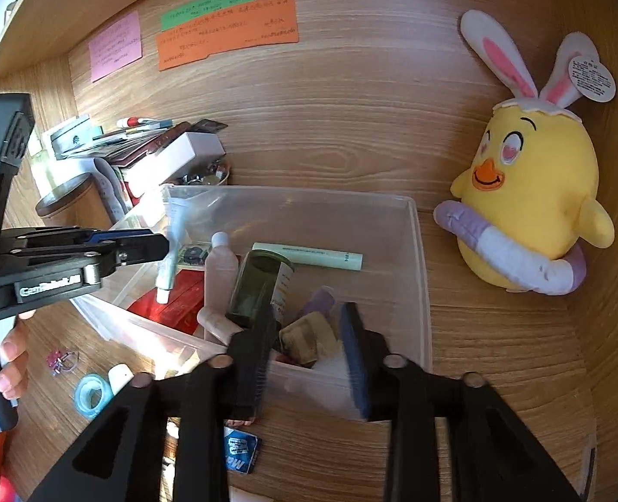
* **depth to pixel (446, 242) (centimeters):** 27.5
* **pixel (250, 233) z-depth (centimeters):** 27.2
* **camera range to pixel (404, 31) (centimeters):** 19.6
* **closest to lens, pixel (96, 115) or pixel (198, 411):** pixel (198, 411)
